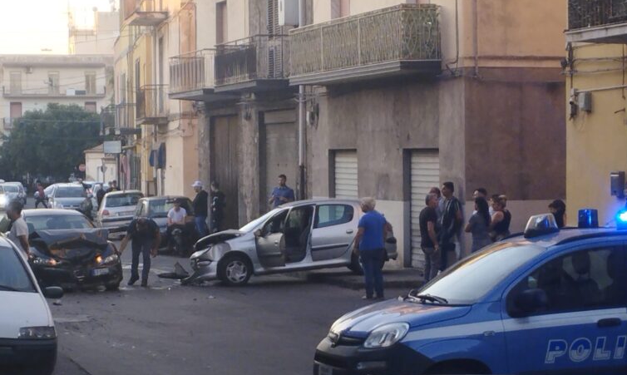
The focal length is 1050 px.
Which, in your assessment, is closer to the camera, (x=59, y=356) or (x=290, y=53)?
(x=59, y=356)

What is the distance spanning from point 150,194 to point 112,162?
24553mm

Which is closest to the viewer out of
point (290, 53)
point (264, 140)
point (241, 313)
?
point (241, 313)

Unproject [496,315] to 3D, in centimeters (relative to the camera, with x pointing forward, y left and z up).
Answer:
(789, -137, -96)

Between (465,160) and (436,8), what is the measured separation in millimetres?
3198

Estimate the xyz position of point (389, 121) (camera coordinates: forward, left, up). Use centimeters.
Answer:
(2350, -170, 147)

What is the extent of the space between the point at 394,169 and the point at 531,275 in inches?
601

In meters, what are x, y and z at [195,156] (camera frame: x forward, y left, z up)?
(39.06, 4.41, 1.15)

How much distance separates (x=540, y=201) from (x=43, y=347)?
46.1 ft

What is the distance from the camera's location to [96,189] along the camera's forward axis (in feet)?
163

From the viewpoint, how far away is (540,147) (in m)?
21.4

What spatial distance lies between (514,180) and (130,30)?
108 ft

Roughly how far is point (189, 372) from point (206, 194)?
60.5ft

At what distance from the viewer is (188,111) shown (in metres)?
38.8

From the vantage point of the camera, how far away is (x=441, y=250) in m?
18.0

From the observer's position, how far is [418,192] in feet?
75.0

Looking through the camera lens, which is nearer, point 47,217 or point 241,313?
point 241,313

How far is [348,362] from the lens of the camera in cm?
818

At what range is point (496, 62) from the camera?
20907 millimetres

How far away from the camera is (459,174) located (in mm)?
20875

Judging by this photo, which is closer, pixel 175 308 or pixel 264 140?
pixel 175 308

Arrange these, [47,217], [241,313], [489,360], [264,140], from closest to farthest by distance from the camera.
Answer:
[489,360] → [241,313] → [47,217] → [264,140]

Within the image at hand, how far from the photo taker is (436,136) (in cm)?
2177
